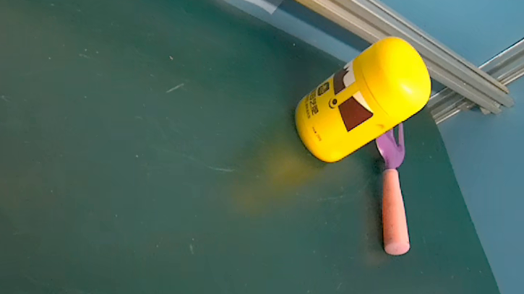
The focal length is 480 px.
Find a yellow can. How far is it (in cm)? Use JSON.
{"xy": [374, 92], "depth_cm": 42.1}
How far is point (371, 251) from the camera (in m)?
0.491
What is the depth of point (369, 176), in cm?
54.5
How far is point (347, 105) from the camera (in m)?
0.436
